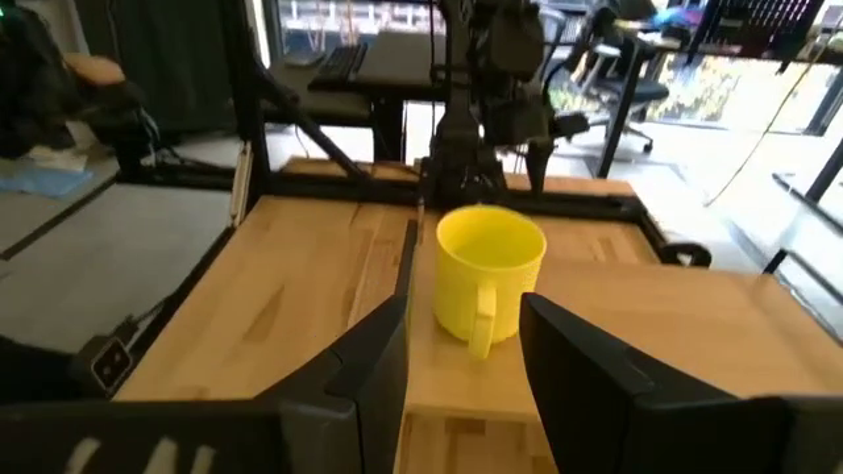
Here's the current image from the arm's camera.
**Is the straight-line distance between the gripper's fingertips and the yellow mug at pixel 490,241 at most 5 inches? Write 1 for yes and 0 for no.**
0

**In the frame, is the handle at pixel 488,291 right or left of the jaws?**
right

